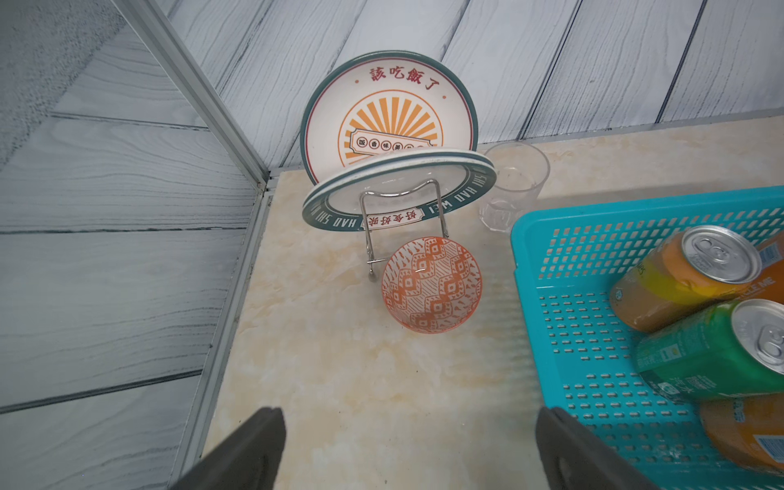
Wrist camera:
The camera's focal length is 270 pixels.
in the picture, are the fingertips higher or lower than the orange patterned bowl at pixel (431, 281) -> lower
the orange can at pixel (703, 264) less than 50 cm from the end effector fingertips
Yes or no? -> yes
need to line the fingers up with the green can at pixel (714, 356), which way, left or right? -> right
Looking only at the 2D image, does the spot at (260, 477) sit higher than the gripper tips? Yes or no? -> no
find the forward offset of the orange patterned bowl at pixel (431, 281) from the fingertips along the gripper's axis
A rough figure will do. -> 25 cm
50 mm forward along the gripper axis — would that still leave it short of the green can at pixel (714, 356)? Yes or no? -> yes
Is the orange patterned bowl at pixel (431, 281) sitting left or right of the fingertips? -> right
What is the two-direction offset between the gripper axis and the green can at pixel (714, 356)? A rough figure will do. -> right: 24 cm and down: 7 cm
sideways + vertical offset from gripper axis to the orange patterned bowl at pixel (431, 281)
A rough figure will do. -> right: 4 cm and down: 10 cm
